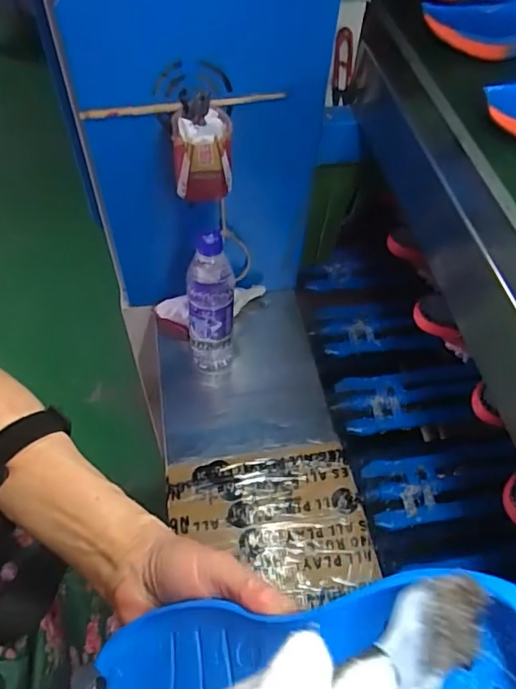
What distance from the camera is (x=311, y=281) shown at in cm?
92.7

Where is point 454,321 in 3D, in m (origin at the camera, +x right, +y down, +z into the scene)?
(0.291, -0.034, 0.780)

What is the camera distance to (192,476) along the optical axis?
2.244 ft

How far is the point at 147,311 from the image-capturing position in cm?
84.6

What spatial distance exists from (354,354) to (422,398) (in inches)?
4.92

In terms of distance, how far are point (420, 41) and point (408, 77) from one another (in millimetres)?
37

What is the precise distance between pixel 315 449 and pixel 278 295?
0.270 metres

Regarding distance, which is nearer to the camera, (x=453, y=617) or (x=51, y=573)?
(x=453, y=617)

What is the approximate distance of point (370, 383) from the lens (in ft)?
2.677

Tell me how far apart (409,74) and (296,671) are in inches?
23.87

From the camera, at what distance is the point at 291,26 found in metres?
0.627

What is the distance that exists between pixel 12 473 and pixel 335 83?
0.550 metres

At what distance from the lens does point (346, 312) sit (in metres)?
0.888

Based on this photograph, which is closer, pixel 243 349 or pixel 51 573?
pixel 51 573

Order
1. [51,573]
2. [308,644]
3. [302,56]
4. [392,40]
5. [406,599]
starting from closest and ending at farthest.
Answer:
[308,644]
[406,599]
[51,573]
[392,40]
[302,56]

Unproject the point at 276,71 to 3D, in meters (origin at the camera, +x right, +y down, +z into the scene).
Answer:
(0.024, -0.358, 0.690)

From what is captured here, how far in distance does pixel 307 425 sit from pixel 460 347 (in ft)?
0.842

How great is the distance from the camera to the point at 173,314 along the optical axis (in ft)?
2.608

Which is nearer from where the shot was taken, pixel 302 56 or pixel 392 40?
pixel 392 40

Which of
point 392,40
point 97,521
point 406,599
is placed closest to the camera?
point 406,599

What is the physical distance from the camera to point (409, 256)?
839mm

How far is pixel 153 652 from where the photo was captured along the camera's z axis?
0.289m

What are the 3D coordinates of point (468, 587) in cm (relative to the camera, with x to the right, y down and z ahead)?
(8.7, 10.1, 21.8)
